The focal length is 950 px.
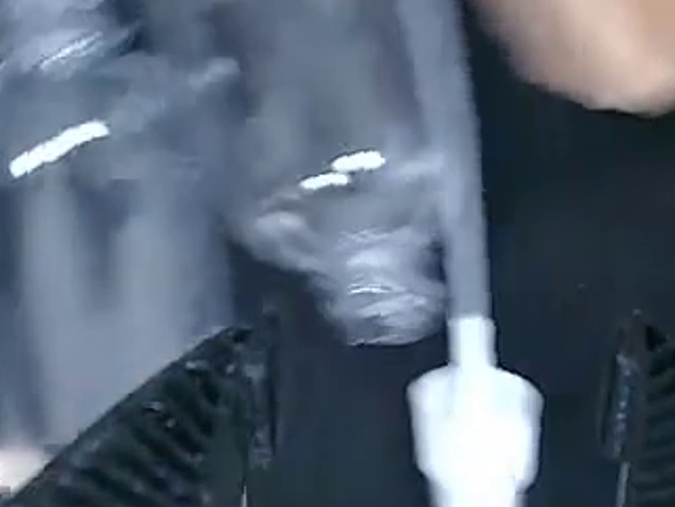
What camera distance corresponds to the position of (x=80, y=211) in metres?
0.182

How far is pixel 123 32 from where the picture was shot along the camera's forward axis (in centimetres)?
17.3

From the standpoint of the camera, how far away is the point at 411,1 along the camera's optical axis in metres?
0.176

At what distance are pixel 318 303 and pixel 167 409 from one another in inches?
3.32

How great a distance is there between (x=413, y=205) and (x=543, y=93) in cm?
3.4

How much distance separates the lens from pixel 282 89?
17.4cm

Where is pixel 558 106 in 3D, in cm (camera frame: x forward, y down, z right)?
(18.5, -2.9, 4.4)

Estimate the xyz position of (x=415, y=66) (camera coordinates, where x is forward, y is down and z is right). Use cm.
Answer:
(18.0, -3.6, 1.5)

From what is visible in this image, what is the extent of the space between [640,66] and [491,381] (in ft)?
0.261

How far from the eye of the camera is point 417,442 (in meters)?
0.204

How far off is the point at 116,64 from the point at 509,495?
0.122 metres

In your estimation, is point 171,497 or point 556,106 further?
point 556,106

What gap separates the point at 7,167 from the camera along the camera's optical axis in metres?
0.178

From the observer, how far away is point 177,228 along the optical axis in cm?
18.5

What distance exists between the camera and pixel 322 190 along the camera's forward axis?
0.180m

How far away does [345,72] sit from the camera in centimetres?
17.3

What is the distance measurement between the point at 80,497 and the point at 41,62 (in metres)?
0.098

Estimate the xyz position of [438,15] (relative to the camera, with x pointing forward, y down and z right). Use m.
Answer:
(0.178, -0.045, 0.019)

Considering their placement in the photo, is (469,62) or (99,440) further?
(469,62)

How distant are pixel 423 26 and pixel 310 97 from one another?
0.026 metres

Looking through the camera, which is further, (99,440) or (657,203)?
(657,203)
